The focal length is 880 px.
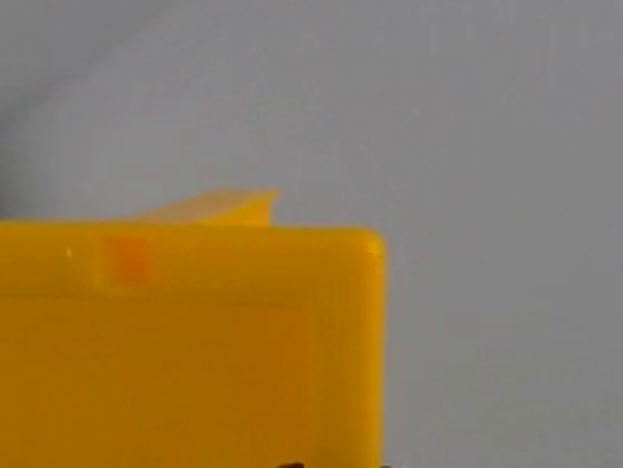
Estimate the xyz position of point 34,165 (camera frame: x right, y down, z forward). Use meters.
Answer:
(-0.205, -0.049, 0.672)

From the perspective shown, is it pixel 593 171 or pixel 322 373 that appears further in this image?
pixel 593 171

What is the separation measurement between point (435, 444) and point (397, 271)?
11.4 cm

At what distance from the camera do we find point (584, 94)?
1.741 feet

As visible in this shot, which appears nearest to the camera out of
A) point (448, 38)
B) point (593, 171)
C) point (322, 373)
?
point (322, 373)

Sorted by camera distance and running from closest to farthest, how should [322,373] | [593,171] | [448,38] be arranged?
[322,373], [593,171], [448,38]

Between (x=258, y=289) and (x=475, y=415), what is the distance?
0.449 m

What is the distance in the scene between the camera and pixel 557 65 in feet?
1.765

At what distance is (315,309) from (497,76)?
0.461 meters

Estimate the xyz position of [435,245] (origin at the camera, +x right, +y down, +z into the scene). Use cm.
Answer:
(7.9, 0.8, 55.7)

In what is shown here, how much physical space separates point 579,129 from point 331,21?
0.584ft

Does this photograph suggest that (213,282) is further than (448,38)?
No

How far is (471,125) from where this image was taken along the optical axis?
21.84 inches

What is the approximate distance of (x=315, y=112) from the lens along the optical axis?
23.40 inches

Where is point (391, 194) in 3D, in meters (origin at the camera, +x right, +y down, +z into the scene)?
(0.052, -0.024, 0.571)

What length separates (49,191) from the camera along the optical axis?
0.665 m

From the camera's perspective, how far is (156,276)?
119 mm

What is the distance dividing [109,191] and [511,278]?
0.296 meters

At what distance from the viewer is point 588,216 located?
52.3 centimetres

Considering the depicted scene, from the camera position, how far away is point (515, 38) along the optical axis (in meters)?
0.549

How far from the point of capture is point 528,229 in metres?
0.536

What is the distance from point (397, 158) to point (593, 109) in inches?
4.86
